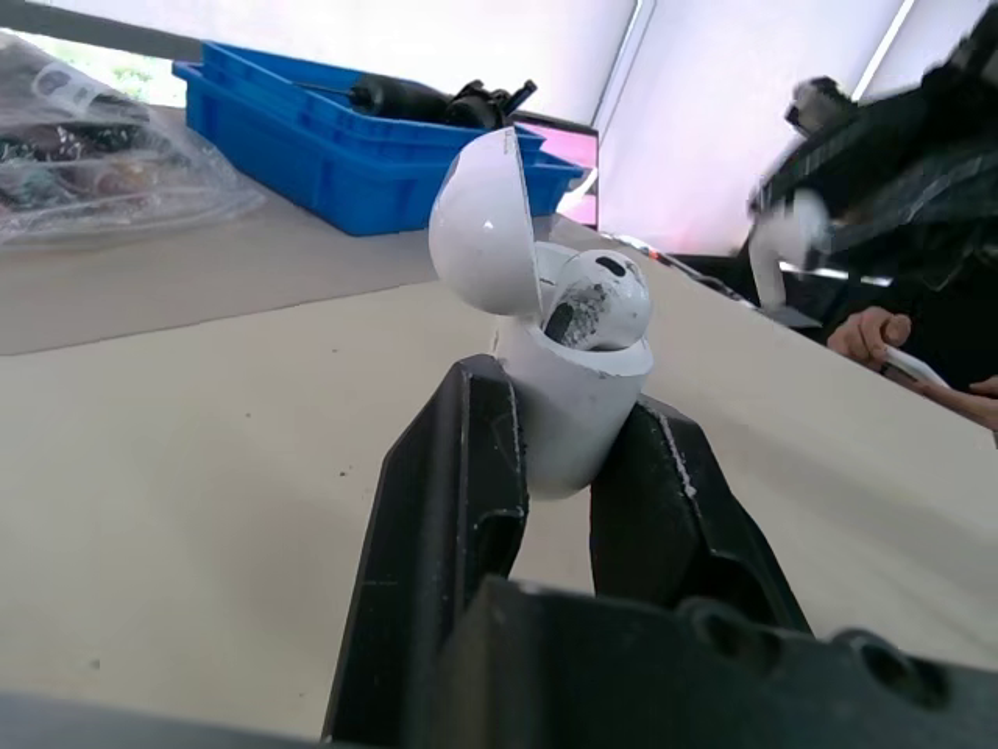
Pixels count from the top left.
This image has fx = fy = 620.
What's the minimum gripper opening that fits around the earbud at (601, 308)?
0.013 meters
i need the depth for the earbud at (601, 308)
0.079 meters
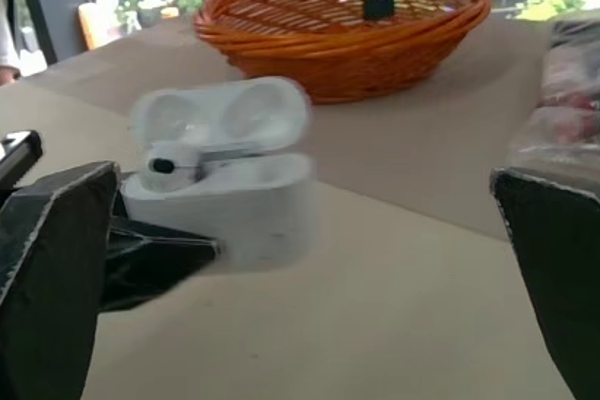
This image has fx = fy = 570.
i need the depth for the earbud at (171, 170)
0.169 meters
